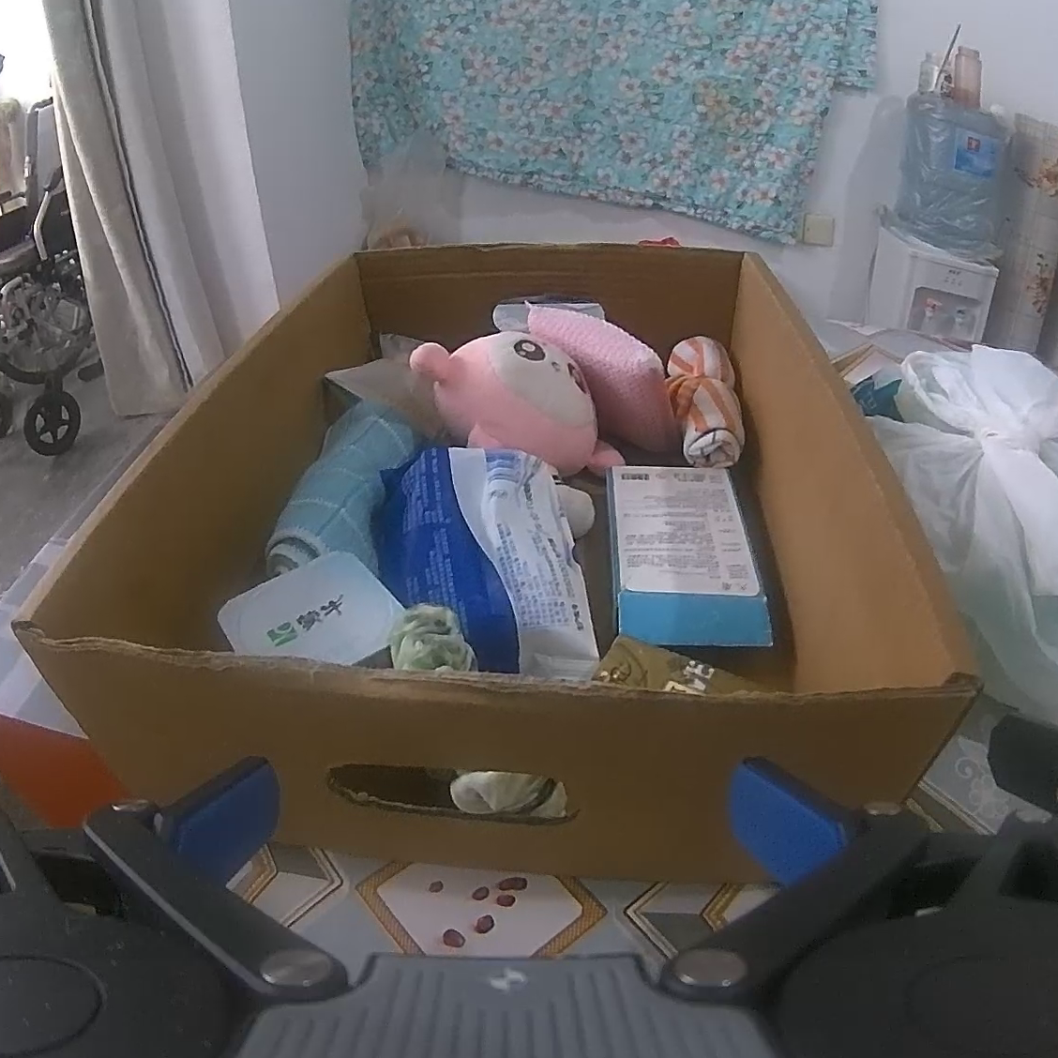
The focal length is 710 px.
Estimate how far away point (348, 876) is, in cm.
25.8
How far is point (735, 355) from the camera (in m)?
0.454
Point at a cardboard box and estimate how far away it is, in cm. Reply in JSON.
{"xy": [499, 731], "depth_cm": 19.2}
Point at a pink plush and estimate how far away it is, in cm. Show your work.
Position in the image: (518, 402)
Edge pixels: (408, 362), (598, 420)
Span in pixels = sqrt((598 - 408)^2 + (420 - 362)^2) = 199 px
Physical span: about 12.0 cm
Depth = focal length * physical span / span in pixels = 710 * 12.0 / 199 = 42.8 cm
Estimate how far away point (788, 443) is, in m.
0.337
